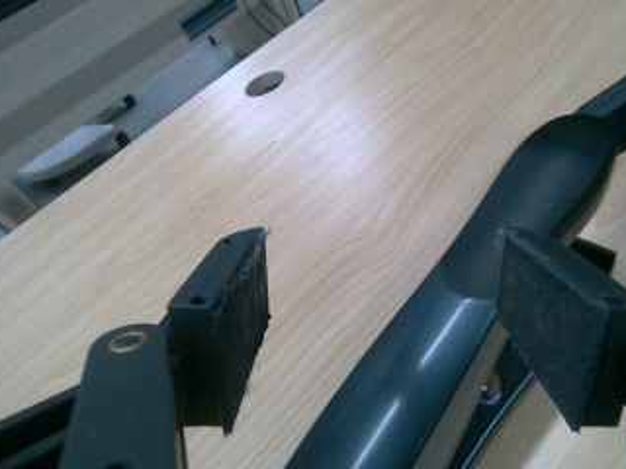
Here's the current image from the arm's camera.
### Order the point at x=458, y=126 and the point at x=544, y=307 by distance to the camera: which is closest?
The point at x=544, y=307

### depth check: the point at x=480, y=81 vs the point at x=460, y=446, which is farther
The point at x=480, y=81

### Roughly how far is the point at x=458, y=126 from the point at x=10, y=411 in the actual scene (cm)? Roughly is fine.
Around 39 centimetres

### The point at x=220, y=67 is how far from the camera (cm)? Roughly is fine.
Around 198 centimetres

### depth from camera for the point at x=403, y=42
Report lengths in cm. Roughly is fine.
Around 44 centimetres

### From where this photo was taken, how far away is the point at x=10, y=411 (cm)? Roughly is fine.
Around 31 centimetres

